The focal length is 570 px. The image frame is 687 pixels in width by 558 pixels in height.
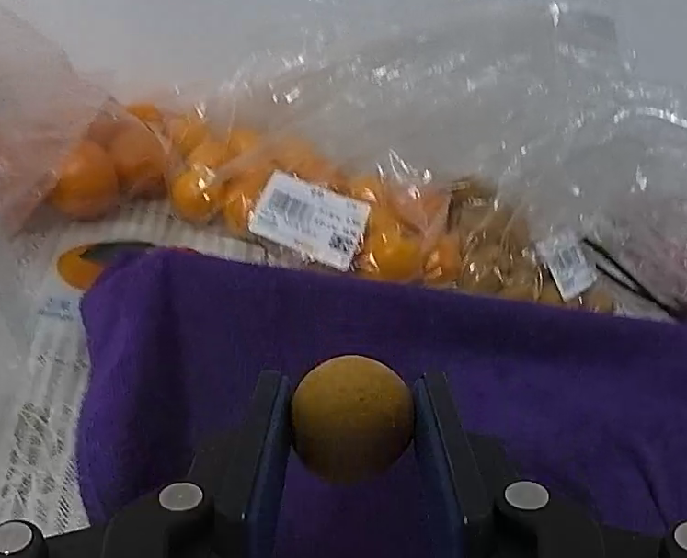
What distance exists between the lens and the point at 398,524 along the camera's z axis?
19.0cm

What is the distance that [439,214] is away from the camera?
1.051 ft

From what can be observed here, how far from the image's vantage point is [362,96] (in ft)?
1.074

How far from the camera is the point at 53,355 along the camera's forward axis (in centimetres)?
20.7

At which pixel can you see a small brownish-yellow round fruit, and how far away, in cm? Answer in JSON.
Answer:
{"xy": [353, 428], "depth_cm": 10.7}

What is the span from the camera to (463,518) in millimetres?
72

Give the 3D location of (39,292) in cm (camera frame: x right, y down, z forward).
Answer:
(-13.6, 0.8, 22.8)

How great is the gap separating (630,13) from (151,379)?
402 mm

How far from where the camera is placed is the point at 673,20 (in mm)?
356

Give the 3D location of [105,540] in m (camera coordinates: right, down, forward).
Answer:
(-0.033, 0.036, 0.067)

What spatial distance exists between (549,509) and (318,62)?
0.995 ft

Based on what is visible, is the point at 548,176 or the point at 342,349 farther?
the point at 548,176

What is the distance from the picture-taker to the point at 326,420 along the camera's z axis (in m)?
0.107

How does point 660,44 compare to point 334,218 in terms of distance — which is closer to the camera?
point 334,218

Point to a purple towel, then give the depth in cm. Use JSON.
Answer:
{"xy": [544, 390], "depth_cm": 26.6}

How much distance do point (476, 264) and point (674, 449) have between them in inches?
6.02

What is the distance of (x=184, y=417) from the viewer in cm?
19.5

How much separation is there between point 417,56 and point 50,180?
229 millimetres

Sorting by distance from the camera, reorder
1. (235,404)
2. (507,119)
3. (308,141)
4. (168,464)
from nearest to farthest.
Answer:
(168,464) → (235,404) → (308,141) → (507,119)
